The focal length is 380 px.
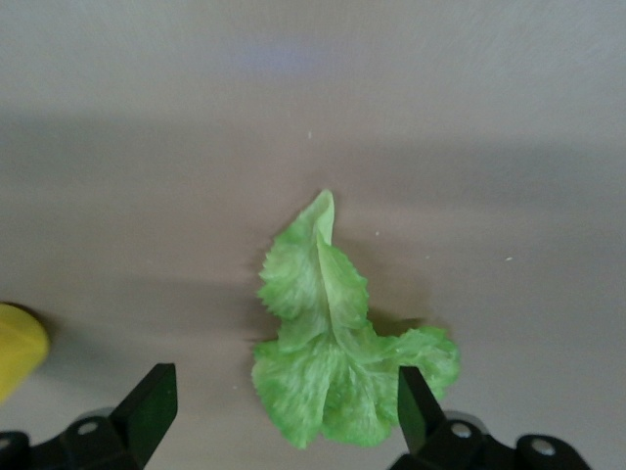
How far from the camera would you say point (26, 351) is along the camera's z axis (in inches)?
8.11

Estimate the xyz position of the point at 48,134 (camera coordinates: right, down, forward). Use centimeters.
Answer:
(-12.7, -4.9, 17.9)

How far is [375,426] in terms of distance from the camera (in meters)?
0.24

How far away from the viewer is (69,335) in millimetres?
222

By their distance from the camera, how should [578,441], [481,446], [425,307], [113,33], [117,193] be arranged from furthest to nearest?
[578,441], [425,307], [117,193], [113,33], [481,446]

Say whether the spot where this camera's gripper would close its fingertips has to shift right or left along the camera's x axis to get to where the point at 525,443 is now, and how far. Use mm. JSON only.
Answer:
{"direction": "right", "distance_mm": 65}

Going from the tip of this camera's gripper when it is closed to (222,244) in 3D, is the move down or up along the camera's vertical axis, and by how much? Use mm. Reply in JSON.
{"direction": "up", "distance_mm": 56}

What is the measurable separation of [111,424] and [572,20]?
233 mm

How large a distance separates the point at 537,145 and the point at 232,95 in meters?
0.15

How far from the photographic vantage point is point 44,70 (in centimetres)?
16.8

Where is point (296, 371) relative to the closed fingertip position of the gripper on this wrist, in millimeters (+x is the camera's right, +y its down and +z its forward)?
(0, 17, 51)

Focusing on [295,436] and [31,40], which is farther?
[295,436]

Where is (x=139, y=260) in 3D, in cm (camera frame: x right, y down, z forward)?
(-9.6, 1.3, 20.5)

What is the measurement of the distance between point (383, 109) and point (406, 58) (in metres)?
0.02

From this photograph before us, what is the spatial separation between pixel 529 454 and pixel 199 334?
179mm

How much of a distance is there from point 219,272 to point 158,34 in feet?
0.39

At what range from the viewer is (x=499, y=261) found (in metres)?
0.21

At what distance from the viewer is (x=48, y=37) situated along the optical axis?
0.535 ft

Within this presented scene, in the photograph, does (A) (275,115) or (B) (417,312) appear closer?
(A) (275,115)

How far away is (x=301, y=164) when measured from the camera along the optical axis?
18.6 cm

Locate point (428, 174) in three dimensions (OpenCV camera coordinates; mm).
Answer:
(57, -31, 188)

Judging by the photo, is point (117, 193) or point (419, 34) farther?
point (117, 193)

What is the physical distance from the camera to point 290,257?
198 mm

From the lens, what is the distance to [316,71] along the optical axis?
170 millimetres

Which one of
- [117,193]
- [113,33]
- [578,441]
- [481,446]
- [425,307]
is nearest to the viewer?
[481,446]

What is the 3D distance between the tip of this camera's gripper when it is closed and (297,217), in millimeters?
76

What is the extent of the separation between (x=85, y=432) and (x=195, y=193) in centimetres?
11.6
